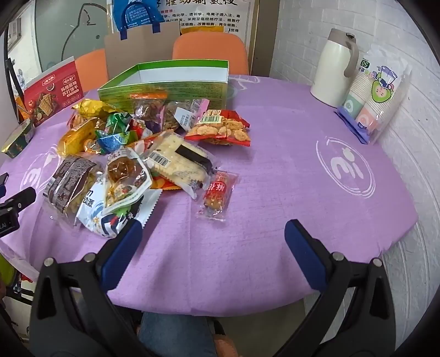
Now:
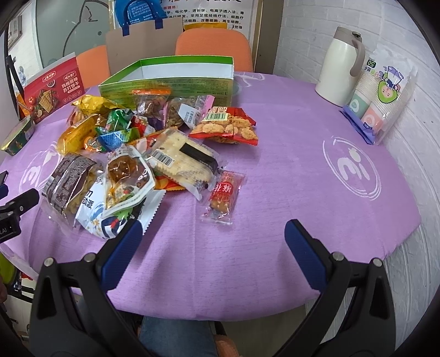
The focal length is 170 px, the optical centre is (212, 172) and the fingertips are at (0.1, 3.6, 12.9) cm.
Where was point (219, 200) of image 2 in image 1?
[213, 198]
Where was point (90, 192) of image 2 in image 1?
[90, 191]
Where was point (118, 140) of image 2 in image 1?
[117, 142]
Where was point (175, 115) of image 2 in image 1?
[171, 118]
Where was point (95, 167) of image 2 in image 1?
[95, 168]
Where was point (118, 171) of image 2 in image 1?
[117, 171]
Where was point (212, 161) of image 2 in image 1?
[206, 162]
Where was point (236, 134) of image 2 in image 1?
[229, 136]
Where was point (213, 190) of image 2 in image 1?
[207, 189]
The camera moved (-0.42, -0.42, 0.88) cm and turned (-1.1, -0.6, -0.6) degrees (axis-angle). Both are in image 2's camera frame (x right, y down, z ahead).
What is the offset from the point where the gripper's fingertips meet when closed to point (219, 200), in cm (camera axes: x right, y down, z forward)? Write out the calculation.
Same point in image 1: (213, 198)
Lens distortion: small
Corrected for the turn = (213, 198) rotated by (1.1, 0.6, 0.6) degrees = (215, 195)
Shift in y = 195 - 200 = -5 px, too small to triangulate
Depth by eye ≈ 16.8 cm
Right of the camera = (x - centre x) × depth / focal length = (219 - 212) × 16.8 / 170 = 0.7 cm
Down from the camera = (y - centre y) × depth / focal length = (200 - 172) × 16.8 / 170 = 2.8 cm
From the fingertips = (right, down, depth) - fingertips = (0.7, 2.8, 16.8) - (0.1, 3.6, 12.9) = (0.6, -0.8, 3.9) cm
Between the fingers? no
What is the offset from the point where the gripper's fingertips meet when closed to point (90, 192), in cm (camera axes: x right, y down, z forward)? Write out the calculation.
Same point in image 1: (90, 191)
Lens distortion: too large to triangulate
Depth by eye ≈ 14.7 cm
Right of the camera ≈ -13.1 cm
Down from the camera ≈ 2.1 cm
From the fingertips = (right, down, depth) - fingertips = (-13.1, 2.1, 14.7) - (0.1, 3.6, 12.9) = (-13.2, -1.5, 1.8) cm
Between the fingers? no
